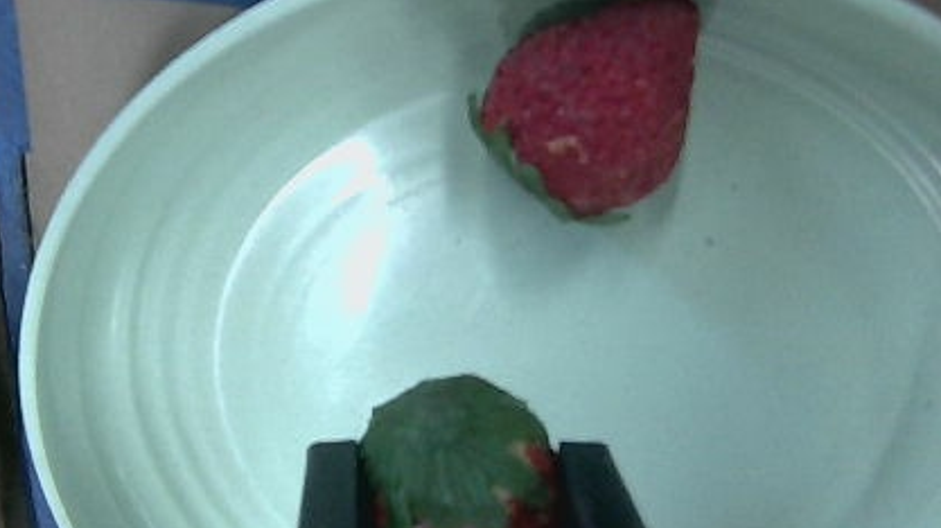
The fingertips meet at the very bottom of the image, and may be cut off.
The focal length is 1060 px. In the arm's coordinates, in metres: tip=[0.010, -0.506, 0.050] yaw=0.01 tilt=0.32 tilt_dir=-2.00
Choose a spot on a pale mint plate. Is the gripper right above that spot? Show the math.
Pale mint plate: pixel (822, 350)
Spot straight below the gripper: (461, 503)
Offset right in the picture ~ 0.060 m
Offset up in the picture ~ 0.001 m
Picture right, in the arm's axes = (cos(yaw), sin(yaw)) = (cos(0.01), sin(0.01)) = (1.000, 0.010)
Picture up, in the arm's axes = (-sin(yaw), cos(yaw)) = (-0.010, 1.000)
Move = offset right * picture right + offset up * picture up = 0.060 * (1.000, 0.010) + 0.001 * (-0.010, 1.000) = (0.060, 0.002) m
Target = tip + move = (0.010, -0.506) + (0.060, 0.002) = (0.070, -0.504) m
Distance to move = sqrt(0.060**2 + 0.002**2) = 0.060 m
Lined up (within 0.02 m)? 0.060 >= 0.02, so no
